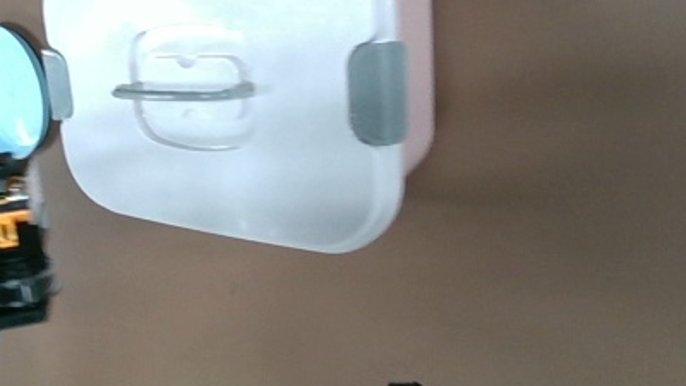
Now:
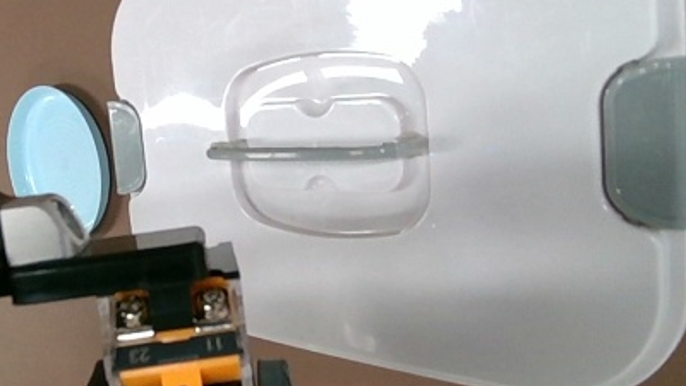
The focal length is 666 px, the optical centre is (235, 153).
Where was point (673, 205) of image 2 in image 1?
[381, 131]
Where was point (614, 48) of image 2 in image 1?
[353, 34]
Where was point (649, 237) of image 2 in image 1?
[371, 150]
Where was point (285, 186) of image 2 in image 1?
[168, 115]
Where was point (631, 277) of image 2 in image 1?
[364, 174]
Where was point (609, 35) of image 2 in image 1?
[350, 26]
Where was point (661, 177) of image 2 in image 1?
[375, 114]
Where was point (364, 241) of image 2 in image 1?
[219, 153]
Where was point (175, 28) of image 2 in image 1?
out of view
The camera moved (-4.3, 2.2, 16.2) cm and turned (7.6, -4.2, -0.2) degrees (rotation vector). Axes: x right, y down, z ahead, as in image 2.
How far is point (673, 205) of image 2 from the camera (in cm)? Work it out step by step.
Same point in image 1: (381, 131)
Lens distortion: small
With the camera's turn undone = (381, 131) rotated by (-7.6, 4.2, 0.2) degrees = (434, 221)
Disparity in x = 434 − 673 = -239 px
Pixels from centre = 434 − 235 = 199 px
Depth = (focal length × move right − pixels from centre × move ahead) ÷ disparity = (666 × (-4.3) − 199 × 16.2) ÷ (-239) = (-2863.8 − 3223.8) ÷ (-239) = -6087.6 ÷ (-239) = 25.5 cm
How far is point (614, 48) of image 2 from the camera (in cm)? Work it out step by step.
Same point in image 1: (353, 34)
Lens distortion: small
With the camera's turn undone = (353, 34) rotated by (-7.6, 4.2, 0.2) degrees = (402, 123)
Disparity in x = 402 − 614 = -212 px
Pixels from centre = 402 − 235 = 167 px
Depth = (focal length × move right − pixels from centre × move ahead) ÷ disparity = (666 × (-4.3) − 167 × 16.2) ÷ (-212) = (-2863.8 − 2705.4) ÷ (-212) = -5569.2 ÷ (-212) = 26.3 cm
